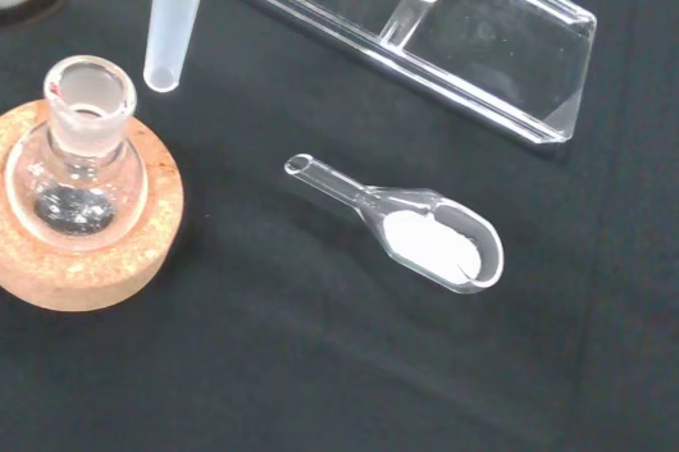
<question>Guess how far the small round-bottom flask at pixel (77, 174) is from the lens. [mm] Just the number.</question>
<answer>268</answer>
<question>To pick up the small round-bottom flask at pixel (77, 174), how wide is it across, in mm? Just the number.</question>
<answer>45</answer>
